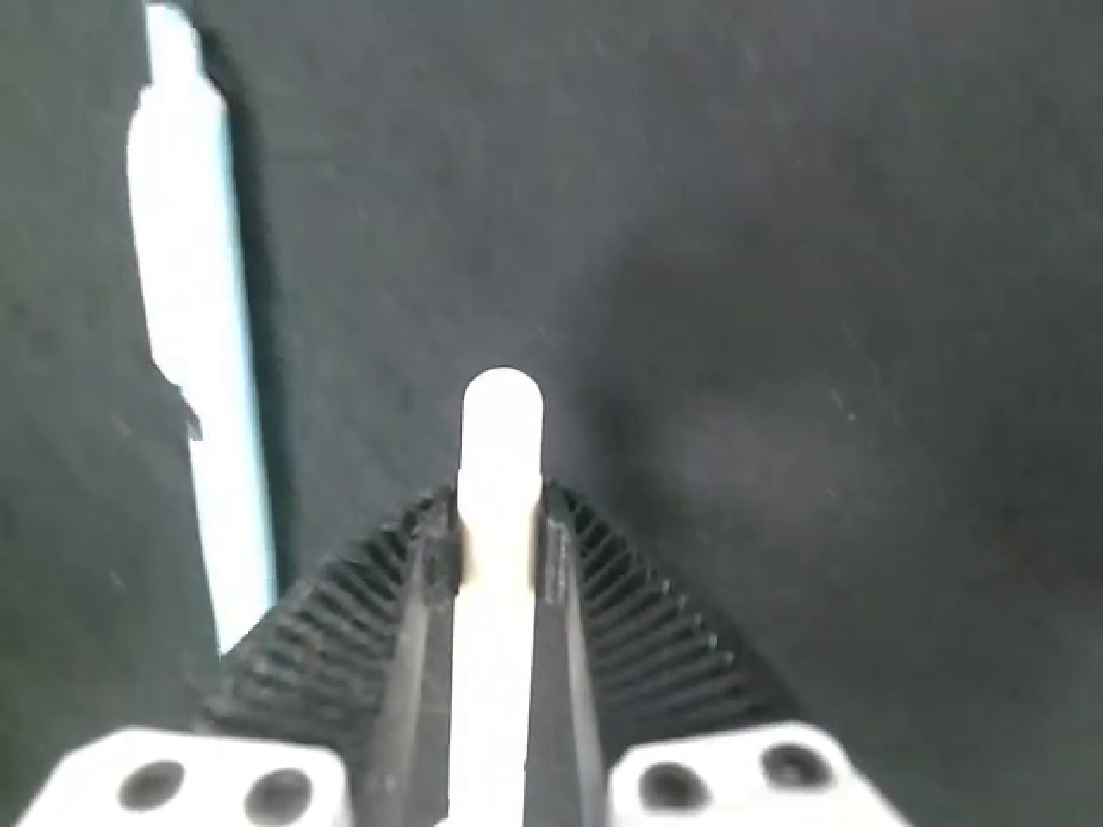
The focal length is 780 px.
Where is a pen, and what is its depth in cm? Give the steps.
Position in the image: (199, 347)
Edges: (148, 331), (249, 320)
Size in the image = sqrt((249 - 148)^2 + (331 - 320)^2) = 102 px
True size: about 1.8 cm
Distance from the camera = focal length * true size / size in the image = 780 * 1.8 / 102 = 13.8 cm
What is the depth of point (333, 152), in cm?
12.8
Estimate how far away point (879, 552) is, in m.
0.155
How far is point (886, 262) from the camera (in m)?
0.130
